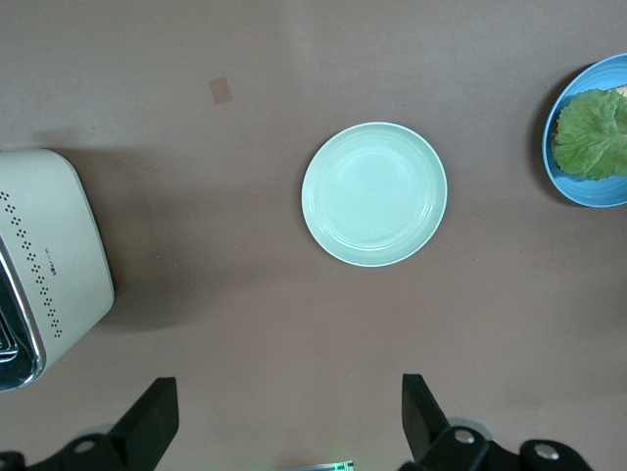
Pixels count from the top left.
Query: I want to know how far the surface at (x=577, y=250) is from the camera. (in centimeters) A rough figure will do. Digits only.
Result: 57
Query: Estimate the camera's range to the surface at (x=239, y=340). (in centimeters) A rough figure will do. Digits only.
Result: 60
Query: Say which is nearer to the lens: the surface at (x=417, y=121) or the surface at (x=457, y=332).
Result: surface at (x=417, y=121)
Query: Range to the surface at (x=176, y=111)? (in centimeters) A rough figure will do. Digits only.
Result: 50
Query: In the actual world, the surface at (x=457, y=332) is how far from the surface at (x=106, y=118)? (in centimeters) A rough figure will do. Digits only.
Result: 60
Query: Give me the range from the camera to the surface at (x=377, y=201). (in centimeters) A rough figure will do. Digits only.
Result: 53
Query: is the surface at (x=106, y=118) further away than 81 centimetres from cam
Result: no
